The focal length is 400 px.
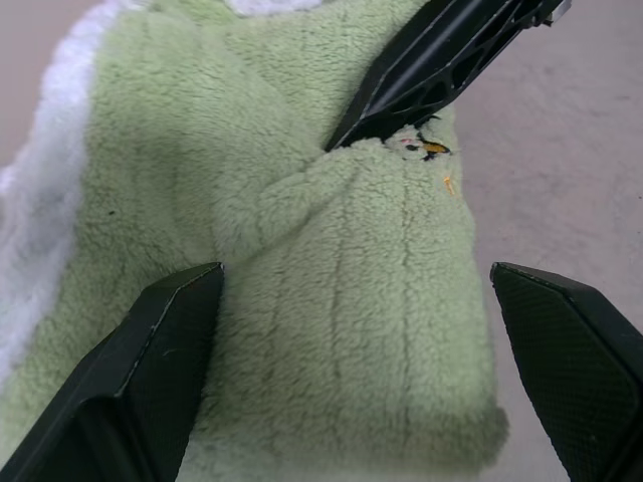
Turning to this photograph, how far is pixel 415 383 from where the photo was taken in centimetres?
7.5

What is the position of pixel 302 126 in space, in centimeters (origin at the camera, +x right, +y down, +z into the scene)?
(-0.5, -3.3, 11.4)

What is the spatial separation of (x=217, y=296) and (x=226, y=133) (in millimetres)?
46

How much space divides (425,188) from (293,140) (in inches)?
1.53

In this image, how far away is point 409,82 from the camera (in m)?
0.102

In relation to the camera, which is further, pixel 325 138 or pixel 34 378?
pixel 325 138

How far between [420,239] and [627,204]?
14.1 centimetres

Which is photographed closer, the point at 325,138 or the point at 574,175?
the point at 325,138

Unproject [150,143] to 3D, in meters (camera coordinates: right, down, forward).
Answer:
(-0.040, -0.023, 0.092)

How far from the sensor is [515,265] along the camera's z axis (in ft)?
0.289

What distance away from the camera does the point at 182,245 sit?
95 mm

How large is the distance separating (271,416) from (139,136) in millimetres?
68

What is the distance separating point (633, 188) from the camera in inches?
6.92

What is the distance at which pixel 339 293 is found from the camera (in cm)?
8.4

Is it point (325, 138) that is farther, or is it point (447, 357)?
point (325, 138)

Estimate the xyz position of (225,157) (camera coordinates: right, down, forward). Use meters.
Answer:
(-0.025, -0.023, 0.105)

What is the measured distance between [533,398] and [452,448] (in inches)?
0.75

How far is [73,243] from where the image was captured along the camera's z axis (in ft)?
0.263

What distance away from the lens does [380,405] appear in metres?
0.072

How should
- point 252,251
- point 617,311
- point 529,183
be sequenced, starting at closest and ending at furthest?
point 617,311
point 252,251
point 529,183

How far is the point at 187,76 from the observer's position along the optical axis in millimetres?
106

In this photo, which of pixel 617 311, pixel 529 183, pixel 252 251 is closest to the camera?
pixel 617 311
